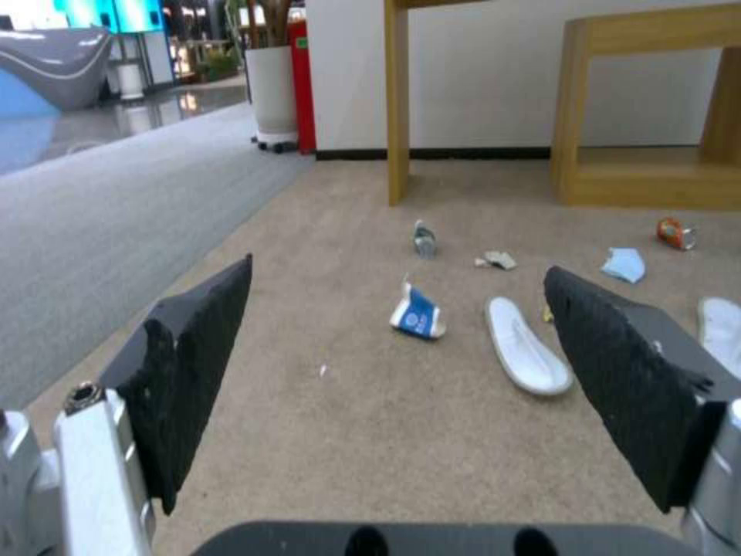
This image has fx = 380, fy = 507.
The longest visible dimension of the slipper at pixel (531, 364) is 0.24m.
The camera sees the slipper at pixel (531, 364) at a depth of 0.71m.
